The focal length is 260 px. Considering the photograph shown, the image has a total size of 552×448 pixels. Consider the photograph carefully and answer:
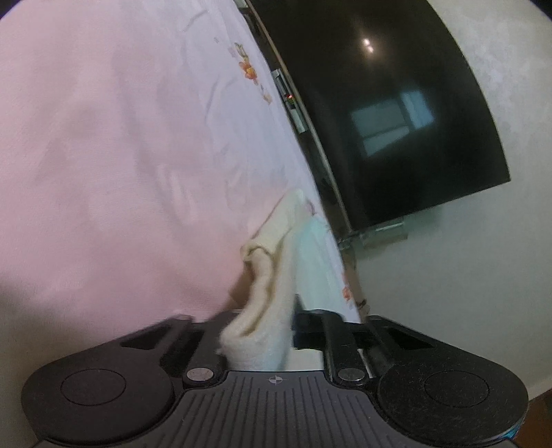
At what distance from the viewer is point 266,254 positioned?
0.539ft

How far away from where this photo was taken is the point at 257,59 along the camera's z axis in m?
0.337

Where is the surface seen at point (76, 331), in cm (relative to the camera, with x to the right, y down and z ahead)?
(-6.3, 2.9, 6.0)

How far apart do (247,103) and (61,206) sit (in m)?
0.225

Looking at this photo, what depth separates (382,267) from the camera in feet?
3.652

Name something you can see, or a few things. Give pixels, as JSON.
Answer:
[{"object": "pale cloth", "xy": [265, 310]}]

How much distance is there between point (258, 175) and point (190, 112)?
0.086 m

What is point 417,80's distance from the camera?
25.72 inches

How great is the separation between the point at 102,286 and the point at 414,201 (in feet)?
2.905

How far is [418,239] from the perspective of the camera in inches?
40.58

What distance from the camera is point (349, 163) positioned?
817 millimetres

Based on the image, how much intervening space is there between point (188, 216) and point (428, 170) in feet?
2.773

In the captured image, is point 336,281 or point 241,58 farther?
point 336,281

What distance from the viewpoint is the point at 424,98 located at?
0.665 metres

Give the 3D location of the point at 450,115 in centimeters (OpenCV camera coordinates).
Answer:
(58.1, -41.6, 65.1)

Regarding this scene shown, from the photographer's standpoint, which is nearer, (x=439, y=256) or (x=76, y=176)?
(x=76, y=176)

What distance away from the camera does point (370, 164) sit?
79.5 cm
